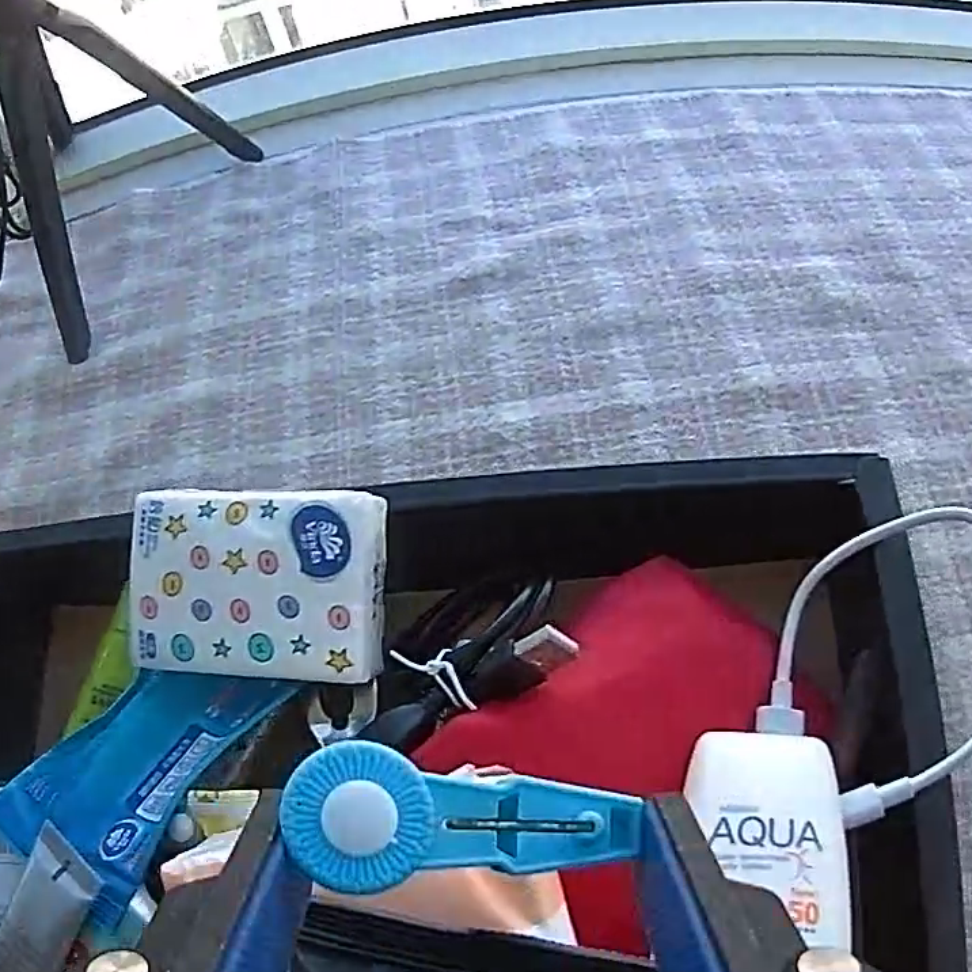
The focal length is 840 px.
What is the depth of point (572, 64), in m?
0.37
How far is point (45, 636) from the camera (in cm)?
27.9
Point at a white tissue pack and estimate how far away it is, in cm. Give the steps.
Position in the image: (259, 577)
Opposite edges: (254, 678), (259, 492)
Apparent size = √((259 − 254)² + (678 − 492)²) = 186 px
Physical size ≈ 4.9 cm
Depth = focal length × physical size ÷ apparent size = 840 × 4.9 ÷ 186 = 22.1 cm
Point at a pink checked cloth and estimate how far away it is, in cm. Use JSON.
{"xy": [741, 299], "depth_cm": 29.4}
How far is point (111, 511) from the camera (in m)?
0.30
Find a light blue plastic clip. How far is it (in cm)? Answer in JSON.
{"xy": [456, 817], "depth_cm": 10.3}
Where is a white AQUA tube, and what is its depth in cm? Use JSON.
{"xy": [782, 845], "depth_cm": 16.4}
